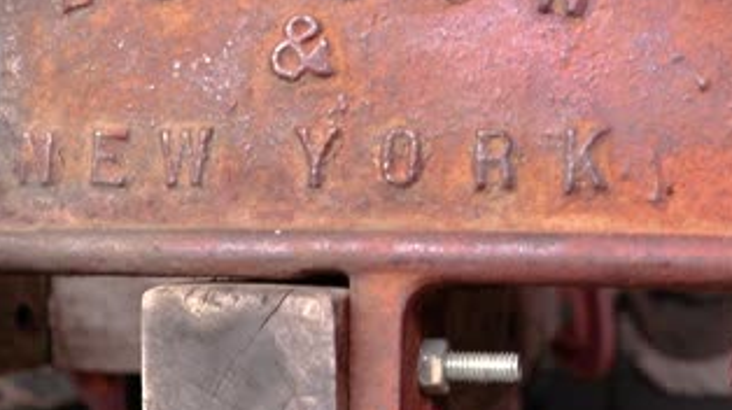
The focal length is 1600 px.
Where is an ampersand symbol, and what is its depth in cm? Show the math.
Position in the image: (301, 50)
Opposite edges: (294, 80), (311, 17)
Size in pixels = sqrt((311 - 294)**2 + (80 - 17)**2) = 65 px
True size ~ 2.6 cm
Depth = focal length * true size / size in pixels = 1600 * 2.6 / 65 = 64.0 cm
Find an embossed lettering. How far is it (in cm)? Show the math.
Position in the image: (581, 161)
Opposite edges: (574, 192), (576, 131)
Size in pixels = sqrt((576 - 574)**2 + (192 - 131)**2) = 61 px
True size ~ 2.3 cm
Depth = focal length * true size / size in pixels = 1600 * 2.3 / 61 = 60.3 cm
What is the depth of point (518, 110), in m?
0.618
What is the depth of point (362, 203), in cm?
62.5
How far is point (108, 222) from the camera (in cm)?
63.9
